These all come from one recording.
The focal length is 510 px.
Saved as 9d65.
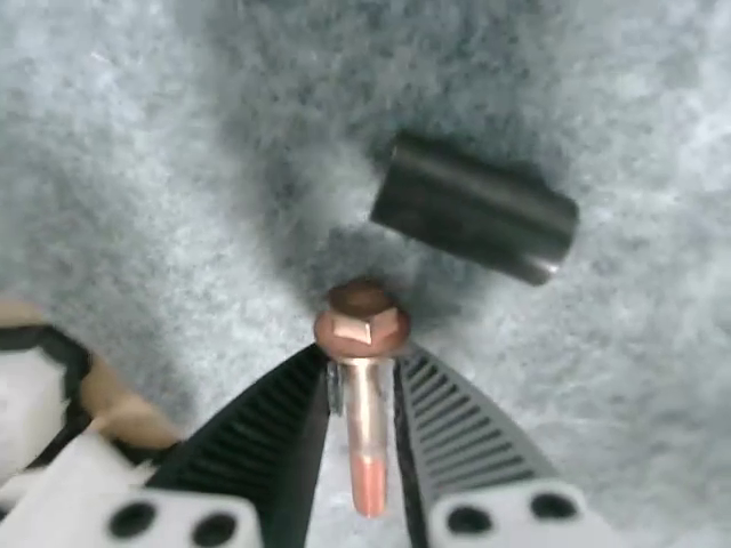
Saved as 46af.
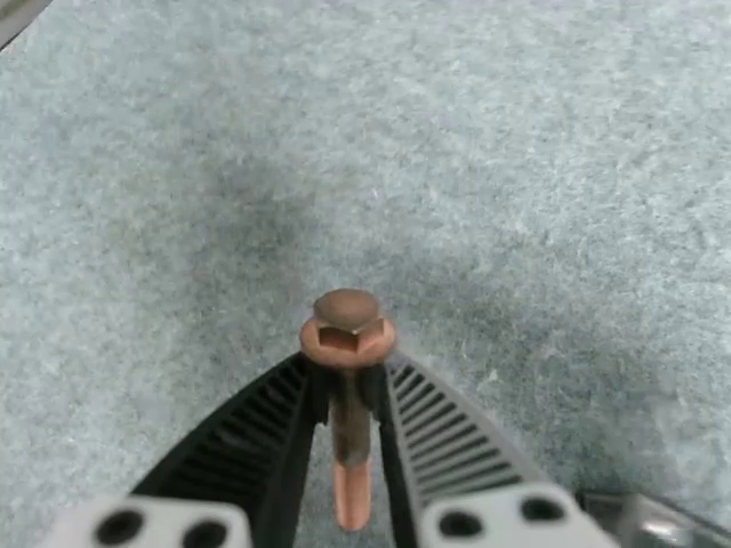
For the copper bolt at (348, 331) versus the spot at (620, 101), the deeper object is the spot at (620, 101).
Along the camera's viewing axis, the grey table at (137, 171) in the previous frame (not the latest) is 11.6 centimetres out.
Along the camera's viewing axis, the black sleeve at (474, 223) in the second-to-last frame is 9.9 centimetres out.
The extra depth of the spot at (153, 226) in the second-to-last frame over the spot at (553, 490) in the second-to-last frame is 4.5 centimetres.
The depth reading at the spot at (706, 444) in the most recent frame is 24.8 centimetres.
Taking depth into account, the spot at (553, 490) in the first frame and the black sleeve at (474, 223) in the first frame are 4.8 centimetres apart.
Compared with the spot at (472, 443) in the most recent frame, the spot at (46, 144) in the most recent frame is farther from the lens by 25.9 centimetres.
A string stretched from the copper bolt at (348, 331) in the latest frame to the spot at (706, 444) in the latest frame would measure 22.5 centimetres.
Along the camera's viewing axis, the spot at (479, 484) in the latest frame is 8.2 centimetres out.
